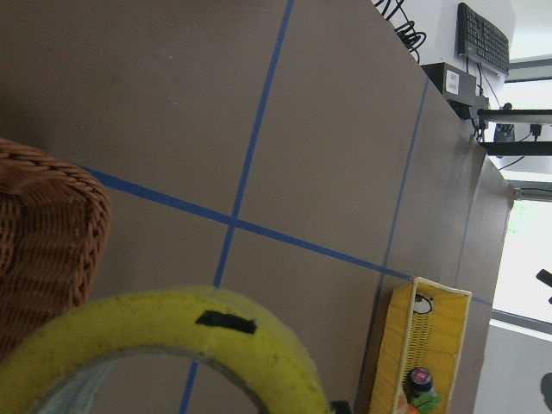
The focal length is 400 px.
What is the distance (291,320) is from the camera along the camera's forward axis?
578 millimetres

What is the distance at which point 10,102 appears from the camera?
0.302 meters

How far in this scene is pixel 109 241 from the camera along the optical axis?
0.370m

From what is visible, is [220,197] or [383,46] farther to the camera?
[383,46]

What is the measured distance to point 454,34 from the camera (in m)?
1.113

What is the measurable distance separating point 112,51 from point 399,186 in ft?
1.887

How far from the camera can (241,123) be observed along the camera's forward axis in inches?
18.43

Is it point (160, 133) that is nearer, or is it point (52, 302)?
point (52, 302)

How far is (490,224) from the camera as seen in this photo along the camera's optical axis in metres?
1.226

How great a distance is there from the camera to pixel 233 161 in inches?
18.33

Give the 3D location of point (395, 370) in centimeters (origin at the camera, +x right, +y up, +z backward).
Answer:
(21.6, -29.2, -72.3)

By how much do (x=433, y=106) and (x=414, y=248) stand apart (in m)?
0.301

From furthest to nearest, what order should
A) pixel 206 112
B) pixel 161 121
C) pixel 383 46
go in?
pixel 383 46, pixel 206 112, pixel 161 121

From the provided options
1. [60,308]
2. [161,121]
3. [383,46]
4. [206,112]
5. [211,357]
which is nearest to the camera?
[211,357]

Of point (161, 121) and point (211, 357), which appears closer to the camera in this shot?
point (211, 357)

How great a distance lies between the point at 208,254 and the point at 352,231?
0.296m

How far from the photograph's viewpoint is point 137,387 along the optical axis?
0.409 metres

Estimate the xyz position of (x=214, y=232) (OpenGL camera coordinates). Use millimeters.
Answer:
(-71, -27, -458)

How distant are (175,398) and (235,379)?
0.394 meters

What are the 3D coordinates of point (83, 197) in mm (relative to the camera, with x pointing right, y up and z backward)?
(-137, 8, -284)

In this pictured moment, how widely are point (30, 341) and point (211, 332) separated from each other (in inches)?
2.09

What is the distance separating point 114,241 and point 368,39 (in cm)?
49.6

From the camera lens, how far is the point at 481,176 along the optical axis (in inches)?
43.86
